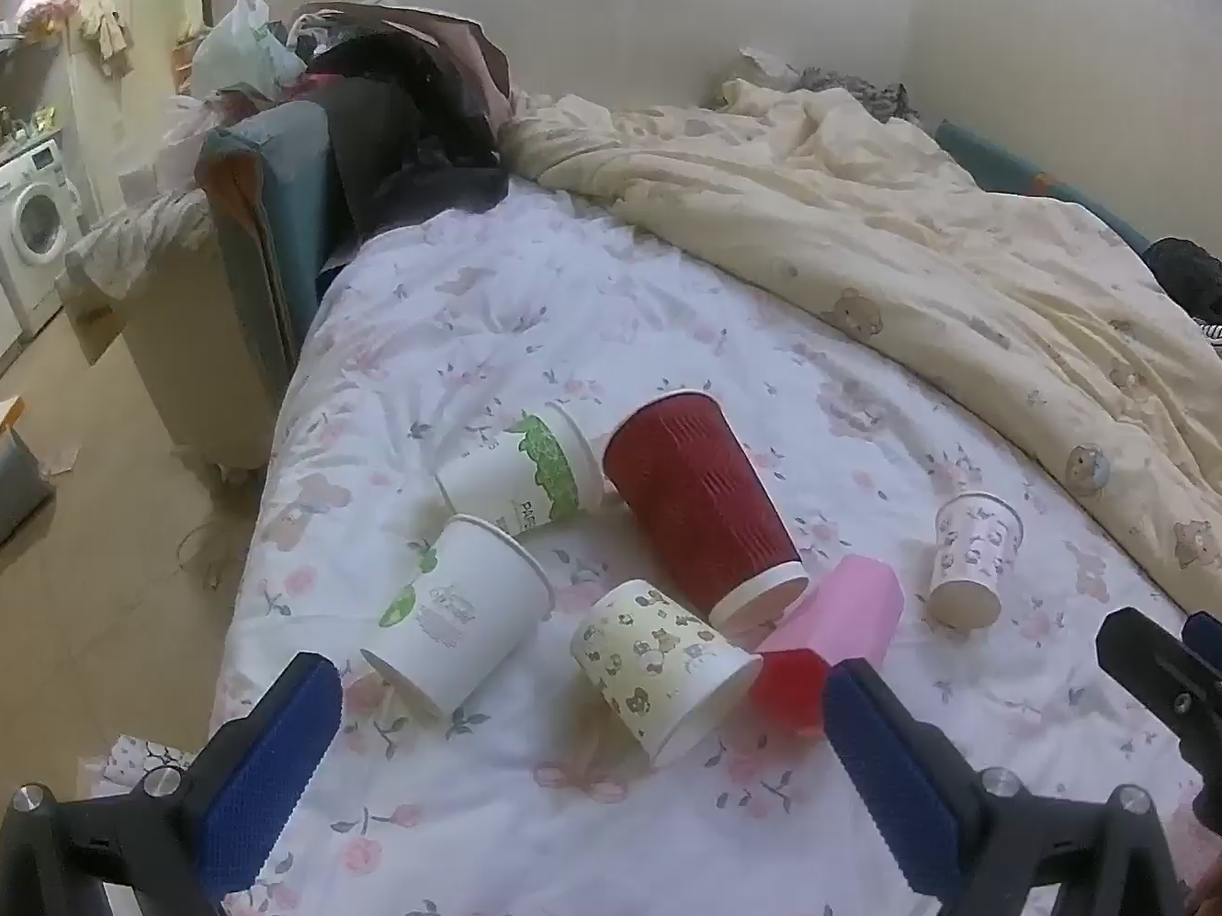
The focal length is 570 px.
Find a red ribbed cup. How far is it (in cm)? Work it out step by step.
Position in the image: (675, 462)
Edge pixels: (651, 543), (761, 483)
Size in pixels = √((761 − 651)² + (543 − 483)²) = 125 px
Physical size ≈ 7.0 cm
Distance = focal length × physical size ÷ size in pixels = 570 × 7.0 ÷ 125 = 31.9 cm
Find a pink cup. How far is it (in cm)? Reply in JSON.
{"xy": [849, 620], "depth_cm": 25.3}
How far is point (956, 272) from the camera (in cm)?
54.6
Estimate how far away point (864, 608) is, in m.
0.261
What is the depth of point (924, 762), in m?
0.068
